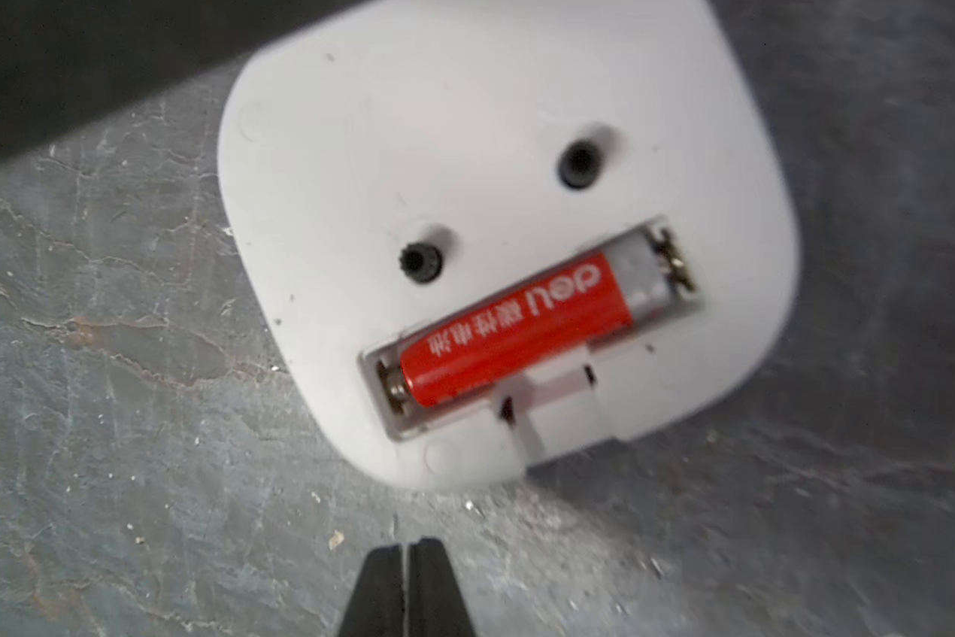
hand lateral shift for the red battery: right 2 centimetres
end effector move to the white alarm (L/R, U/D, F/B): right 1 centimetre, up 7 centimetres, forward 3 centimetres
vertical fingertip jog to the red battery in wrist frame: up 4 centimetres
